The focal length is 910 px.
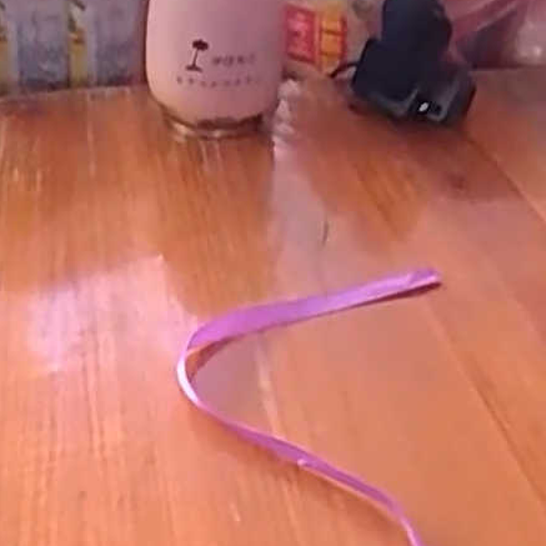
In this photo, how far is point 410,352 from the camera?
39.2 cm

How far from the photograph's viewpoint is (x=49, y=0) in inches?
23.33

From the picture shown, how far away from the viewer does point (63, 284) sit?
42.0 cm

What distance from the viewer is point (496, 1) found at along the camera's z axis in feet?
2.13

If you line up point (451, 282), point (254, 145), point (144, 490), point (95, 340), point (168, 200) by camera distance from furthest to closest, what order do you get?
point (254, 145) > point (168, 200) > point (451, 282) > point (95, 340) > point (144, 490)

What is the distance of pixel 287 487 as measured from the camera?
323 mm

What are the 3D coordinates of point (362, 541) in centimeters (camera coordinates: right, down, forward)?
(2.9, 8.9, 30.5)

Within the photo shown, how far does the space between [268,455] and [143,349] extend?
0.247 feet

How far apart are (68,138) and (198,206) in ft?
0.36

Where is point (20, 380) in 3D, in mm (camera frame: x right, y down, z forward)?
(-102, 43, 359)

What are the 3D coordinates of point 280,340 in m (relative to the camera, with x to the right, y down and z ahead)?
(0.003, 0.029, 0.389)

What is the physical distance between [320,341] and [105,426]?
10.5 cm

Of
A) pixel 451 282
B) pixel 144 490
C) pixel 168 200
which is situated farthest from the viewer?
pixel 168 200

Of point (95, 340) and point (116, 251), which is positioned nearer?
point (95, 340)

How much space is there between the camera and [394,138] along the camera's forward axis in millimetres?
556

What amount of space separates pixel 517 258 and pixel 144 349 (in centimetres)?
19.4

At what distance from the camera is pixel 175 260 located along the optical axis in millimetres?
443

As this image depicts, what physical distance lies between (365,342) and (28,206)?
19.4cm

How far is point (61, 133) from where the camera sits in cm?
54.1

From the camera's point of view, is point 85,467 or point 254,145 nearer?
point 85,467

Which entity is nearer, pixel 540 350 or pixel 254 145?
pixel 540 350

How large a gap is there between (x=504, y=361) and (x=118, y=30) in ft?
1.18

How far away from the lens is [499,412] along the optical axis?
362 millimetres
